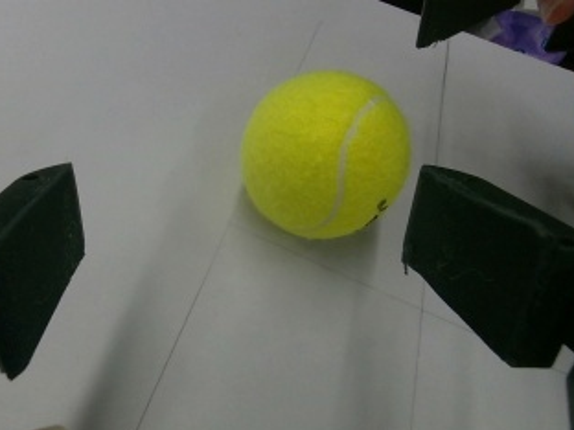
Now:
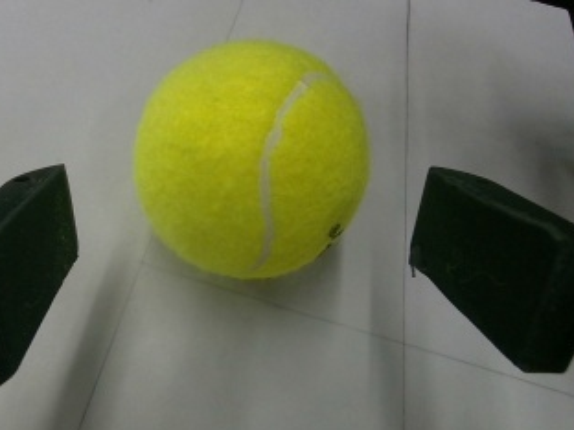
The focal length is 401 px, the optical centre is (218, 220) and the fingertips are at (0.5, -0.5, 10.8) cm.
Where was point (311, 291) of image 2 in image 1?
[354, 257]
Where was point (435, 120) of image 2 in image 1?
[460, 150]
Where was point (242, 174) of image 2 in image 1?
[328, 153]
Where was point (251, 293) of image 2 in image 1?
[308, 255]
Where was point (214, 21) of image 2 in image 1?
[289, 55]
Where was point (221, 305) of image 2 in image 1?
[285, 263]
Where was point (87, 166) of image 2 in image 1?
[191, 149]
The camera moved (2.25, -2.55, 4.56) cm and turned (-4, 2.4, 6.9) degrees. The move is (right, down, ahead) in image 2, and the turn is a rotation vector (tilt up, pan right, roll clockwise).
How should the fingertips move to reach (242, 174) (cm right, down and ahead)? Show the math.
In image 1: (328, 153)
Lens distortion: small
Corrected for the turn = (328, 153) rotated by (4, -2.4, -6.9) degrees = (301, 113)
Shift in y = 113 - 174 = -61 px
Pixels from centre = 113 - 220 = -107 px
Depth = (focal length * move down - pixels from centre * move ahead) / shift = (401 * (-2.55) - (-107) * 4.56) / (-61) = (-1022.55 - (-487.92)) / (-61) = -534.63 / (-61) = 8.8 cm
Right of the camera = (x - centre x) * depth / focal length = (242 - 218) * 8.8 / 401 = 0.5 cm
Down from the camera = (y - centre y) * depth / focal length = (174 - 220) * 8.8 / 401 = -1.0 cm
From the fingertips = (right, down, depth) - fingertips = (0.5, -1.0, 8.8) - (0.5, -0.5, 10.8) = (0.0, -0.5, -2.0) cm
Between the fingers? maybe
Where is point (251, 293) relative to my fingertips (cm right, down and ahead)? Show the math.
In image 1: (308, 255)
Lens distortion: small
Corrected for the turn = (308, 255) rotated by (4, -2.4, -6.9) degrees = (292, 217)
Shift in y = 217 - 293 = -76 px
Pixels from centre = 217 - 220 = -3 px
Depth = (focal length * move down - pixels from centre * move ahead) / shift = (401 * (-2.55) - (-3) * 4.56) / (-76) = (-1022.55 - (-13.68)) / (-76) = -1008.87 / (-76) = 13.3 cm
Right of the camera = (x - centre x) * depth / focal length = (251 - 218) * 13.3 / 401 = 1.1 cm
Down from the camera = (y - centre y) * depth / focal length = (293 - 220) * 13.3 / 401 = 2.4 cm
From the fingertips = (right, down, depth) - fingertips = (1.1, 2.4, 13.3) - (0.5, -0.5, 10.8) = (0.6, 2.9, 2.5) cm
Between the fingers? no
